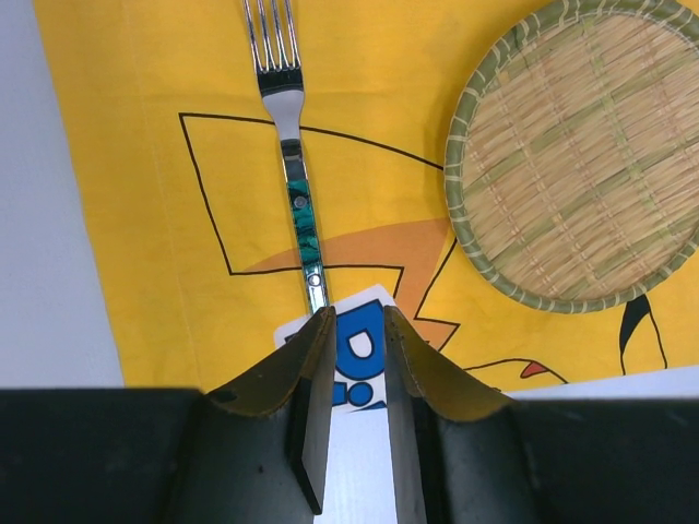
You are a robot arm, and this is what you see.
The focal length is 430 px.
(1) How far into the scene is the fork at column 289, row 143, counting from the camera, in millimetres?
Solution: 232 millimetres
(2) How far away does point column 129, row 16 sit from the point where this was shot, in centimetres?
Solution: 20.9 centimetres
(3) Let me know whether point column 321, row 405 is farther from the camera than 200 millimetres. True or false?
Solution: False
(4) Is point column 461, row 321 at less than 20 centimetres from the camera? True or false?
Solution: False
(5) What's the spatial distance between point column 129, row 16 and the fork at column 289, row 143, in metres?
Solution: 0.098 metres
